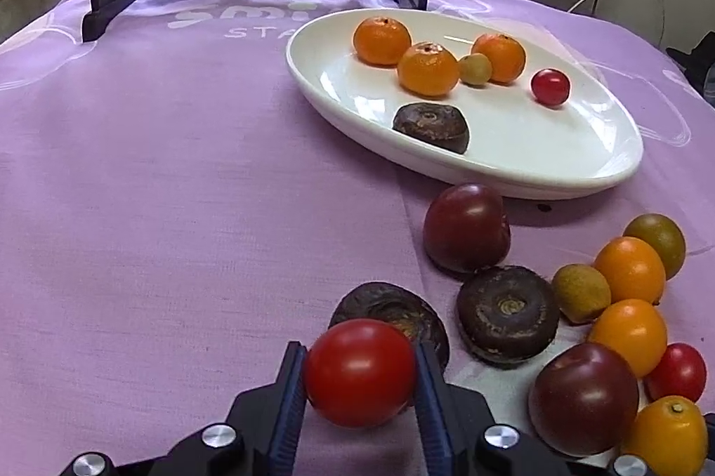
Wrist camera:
Operator: Would the left-right distance between the small round fruit at (631, 327) and the red tomato at (362, 365) start shrinking if the small round fruit at (631, 327) rolled toward the left of the picture?
Robot: yes
Operator: If you average the pixel positions of the red tomato at (362, 365) and the small round fruit at (631, 327), is the result to the left or right of the red tomato at (362, 365)?
Robot: right
Operator: Want the plate at (576, 149) closer to the image centre? Push it from which side, right or left?
Robot: right
